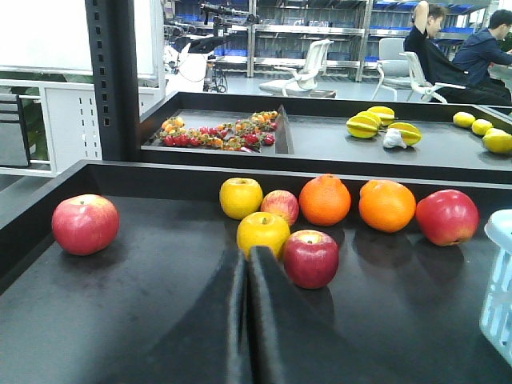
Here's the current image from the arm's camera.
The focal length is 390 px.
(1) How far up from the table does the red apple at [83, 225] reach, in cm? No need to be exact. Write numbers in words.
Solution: Eight centimetres.
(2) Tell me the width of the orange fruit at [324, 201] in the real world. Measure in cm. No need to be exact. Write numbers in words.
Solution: Nine centimetres.
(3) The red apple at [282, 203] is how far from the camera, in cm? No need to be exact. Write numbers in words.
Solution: Sixty-nine centimetres.
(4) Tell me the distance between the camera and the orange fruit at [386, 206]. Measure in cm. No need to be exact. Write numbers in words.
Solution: Sixty-nine centimetres.
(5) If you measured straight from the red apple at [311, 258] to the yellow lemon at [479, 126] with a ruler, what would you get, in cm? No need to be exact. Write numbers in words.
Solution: One hundred eleven centimetres.
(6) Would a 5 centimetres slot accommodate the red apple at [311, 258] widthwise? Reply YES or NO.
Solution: NO.
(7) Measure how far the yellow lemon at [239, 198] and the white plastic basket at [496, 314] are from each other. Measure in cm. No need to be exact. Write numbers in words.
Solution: Forty-two centimetres.
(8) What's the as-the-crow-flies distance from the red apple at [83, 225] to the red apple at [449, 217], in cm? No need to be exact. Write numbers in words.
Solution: Fifty-eight centimetres.
